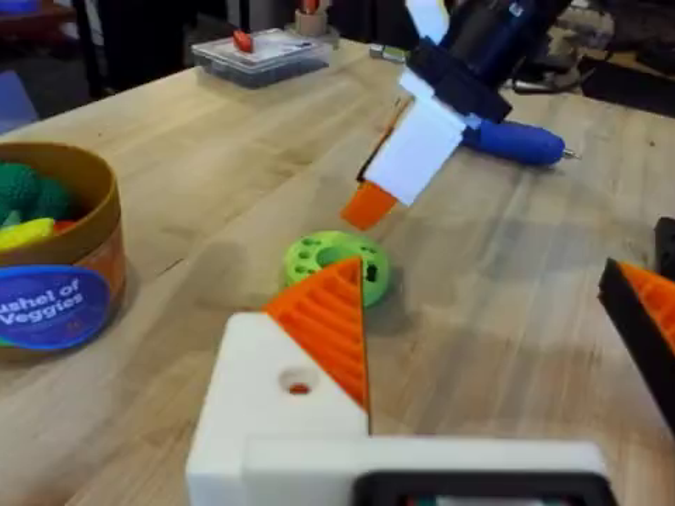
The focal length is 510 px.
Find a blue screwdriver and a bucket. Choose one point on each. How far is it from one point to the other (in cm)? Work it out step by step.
Blue screwdriver: pixel (513, 141), depth ≈ 63.4 cm
Bucket: pixel (26, 297), depth ≈ 29.5 cm
Gap in the image plane ≈ 41.5 cm
Depth gap = 63.4 - 29.5 = 33.9 cm
Straight-line distance = sqrt(gap in the image plane^2 + depth gap^2) = sqrt(41.5^2 + 33.9^2) = 53.6 cm
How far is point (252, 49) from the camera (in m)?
0.79
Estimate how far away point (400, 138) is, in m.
0.32
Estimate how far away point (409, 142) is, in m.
0.32
